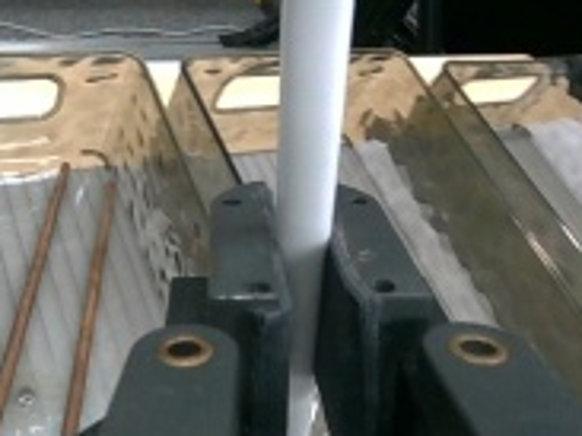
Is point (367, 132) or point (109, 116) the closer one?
point (109, 116)

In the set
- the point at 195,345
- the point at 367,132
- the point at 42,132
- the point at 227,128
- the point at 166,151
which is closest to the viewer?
the point at 195,345

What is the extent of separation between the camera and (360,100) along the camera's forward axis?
1.468 ft

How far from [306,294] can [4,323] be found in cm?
24.6

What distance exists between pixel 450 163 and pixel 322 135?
36.2 cm

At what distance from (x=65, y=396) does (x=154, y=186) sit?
0.340 feet

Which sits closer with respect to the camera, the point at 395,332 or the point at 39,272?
the point at 395,332

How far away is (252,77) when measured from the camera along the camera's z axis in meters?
0.381

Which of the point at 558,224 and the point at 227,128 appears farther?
the point at 227,128

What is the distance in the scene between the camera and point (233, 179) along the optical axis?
30.6 centimetres

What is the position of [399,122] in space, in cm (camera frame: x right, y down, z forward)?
(7.1, -6.4, 46.5)

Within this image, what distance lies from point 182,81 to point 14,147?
3.67 inches

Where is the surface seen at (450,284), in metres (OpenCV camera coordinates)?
(0.094, 0.039, 0.423)

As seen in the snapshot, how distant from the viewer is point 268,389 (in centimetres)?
8.0

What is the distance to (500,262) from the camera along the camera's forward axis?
1.337ft

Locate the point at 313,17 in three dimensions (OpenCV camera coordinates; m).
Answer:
(0.002, -0.022, 0.076)

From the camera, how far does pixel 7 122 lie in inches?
12.88

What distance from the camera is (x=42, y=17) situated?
1.532 m

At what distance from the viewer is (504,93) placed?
0.501 meters

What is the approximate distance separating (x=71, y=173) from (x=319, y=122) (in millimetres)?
302

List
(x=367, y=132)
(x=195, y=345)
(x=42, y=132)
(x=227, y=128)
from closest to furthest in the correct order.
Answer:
(x=195, y=345), (x=42, y=132), (x=227, y=128), (x=367, y=132)

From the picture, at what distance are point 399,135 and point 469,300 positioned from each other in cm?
11.9

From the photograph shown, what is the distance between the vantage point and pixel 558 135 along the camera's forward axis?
53.7 centimetres
